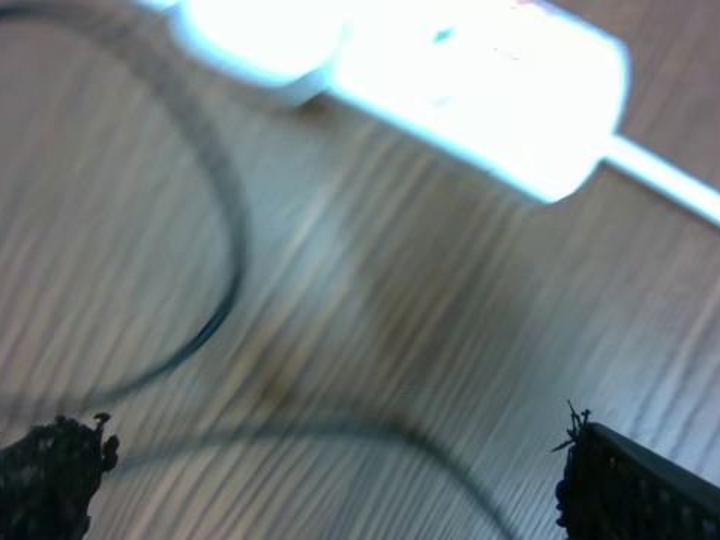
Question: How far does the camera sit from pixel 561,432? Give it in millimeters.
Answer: 212 mm

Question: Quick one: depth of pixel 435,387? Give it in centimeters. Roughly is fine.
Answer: 21 cm

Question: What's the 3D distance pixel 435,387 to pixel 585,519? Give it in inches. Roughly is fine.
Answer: 5 in

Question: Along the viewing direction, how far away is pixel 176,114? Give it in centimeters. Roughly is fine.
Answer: 21 cm

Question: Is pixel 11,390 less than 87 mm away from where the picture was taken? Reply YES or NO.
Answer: NO

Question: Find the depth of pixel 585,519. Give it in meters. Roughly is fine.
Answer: 0.09 m

